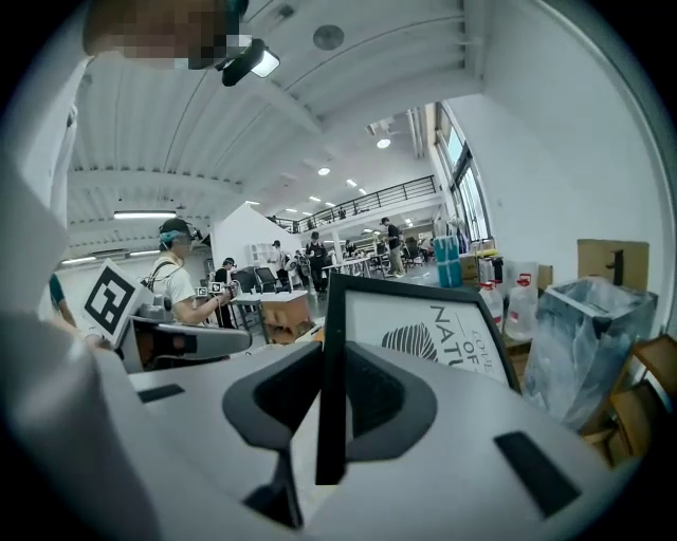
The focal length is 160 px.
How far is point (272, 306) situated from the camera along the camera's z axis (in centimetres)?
208.7

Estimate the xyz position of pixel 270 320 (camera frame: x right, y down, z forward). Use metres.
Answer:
(-0.984, 0.802, 2.157)

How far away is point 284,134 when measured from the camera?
1.671 m

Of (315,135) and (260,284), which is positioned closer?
(315,135)

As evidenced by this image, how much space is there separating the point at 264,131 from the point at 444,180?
5935mm

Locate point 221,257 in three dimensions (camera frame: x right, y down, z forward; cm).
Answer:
(-325.2, -24.2, 388.7)

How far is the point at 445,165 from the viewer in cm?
439.9

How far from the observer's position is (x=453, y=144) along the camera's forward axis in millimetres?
3071

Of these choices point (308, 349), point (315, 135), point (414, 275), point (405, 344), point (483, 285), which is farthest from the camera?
point (414, 275)

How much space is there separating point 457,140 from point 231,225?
21.507 ft

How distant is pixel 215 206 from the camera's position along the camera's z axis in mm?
2943

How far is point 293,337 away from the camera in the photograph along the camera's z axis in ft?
6.918

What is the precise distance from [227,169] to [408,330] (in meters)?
3.058

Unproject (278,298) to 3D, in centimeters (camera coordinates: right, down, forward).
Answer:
(-83.0, 46.0, 214.2)

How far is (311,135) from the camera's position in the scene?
168.1cm

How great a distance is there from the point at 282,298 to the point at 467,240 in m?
5.069

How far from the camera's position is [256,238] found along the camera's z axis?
16.898 ft

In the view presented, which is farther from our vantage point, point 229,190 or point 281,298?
point 229,190

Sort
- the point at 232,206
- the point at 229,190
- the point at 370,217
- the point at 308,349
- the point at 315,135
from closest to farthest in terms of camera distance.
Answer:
the point at 308,349, the point at 315,135, the point at 229,190, the point at 232,206, the point at 370,217

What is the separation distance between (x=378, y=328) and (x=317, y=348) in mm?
50

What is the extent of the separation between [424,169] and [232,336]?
7.942m

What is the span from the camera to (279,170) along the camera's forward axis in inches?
83.88

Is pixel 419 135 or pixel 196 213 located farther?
pixel 419 135
